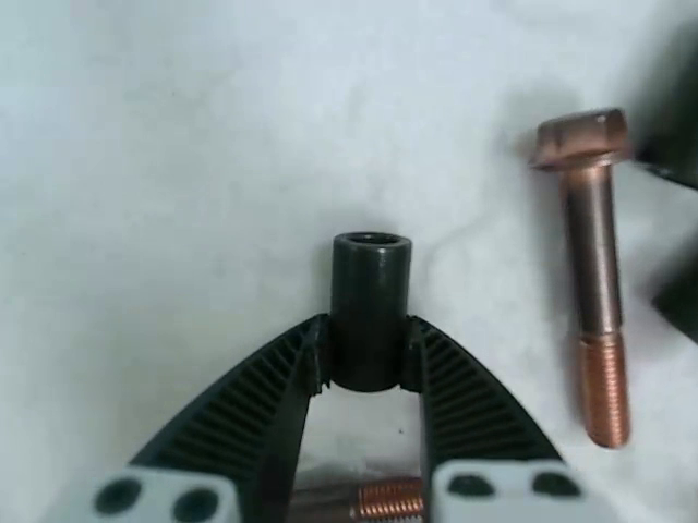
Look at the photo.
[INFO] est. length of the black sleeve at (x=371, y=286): 4cm.
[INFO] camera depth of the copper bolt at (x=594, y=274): 12cm.
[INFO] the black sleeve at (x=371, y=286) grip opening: 2cm.
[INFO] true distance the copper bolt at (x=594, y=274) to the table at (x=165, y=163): 11cm.
